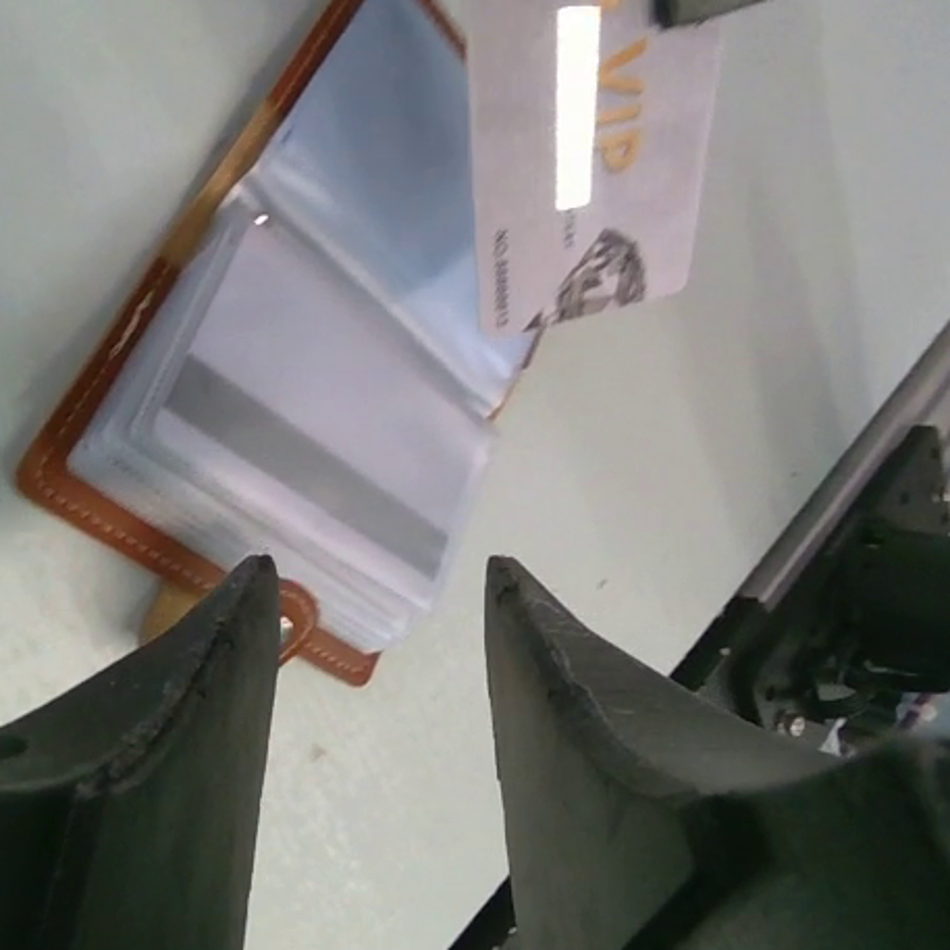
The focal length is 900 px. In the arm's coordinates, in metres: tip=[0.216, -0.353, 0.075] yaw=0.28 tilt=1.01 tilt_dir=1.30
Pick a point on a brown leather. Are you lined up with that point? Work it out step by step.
Brown leather: pixel (50, 485)
Spot straight below the gripper: (223, 540)
Error right in the picture ≈ -0.032 m
Error up in the picture ≈ 0.012 m
Picture right, in the arm's axes = (cos(yaw), sin(yaw)) = (cos(0.28), sin(0.28)) = (0.961, 0.276)
Picture up, in the arm's axes = (-sin(yaw), cos(yaw)) = (-0.276, 0.961)
Move = error right × picture right + error up × picture up = -0.032 × (0.961, 0.276) + 0.012 × (-0.276, 0.961) = (-0.034, 0.003) m
Target = tip + move = (0.216, -0.353) + (-0.034, 0.003) = (0.182, -0.350) m
Distance to move = √((-0.034)² + 0.003²) = 0.034 m
Lined up (within 0.02 m)? 0.034 ≥ 0.02, so no
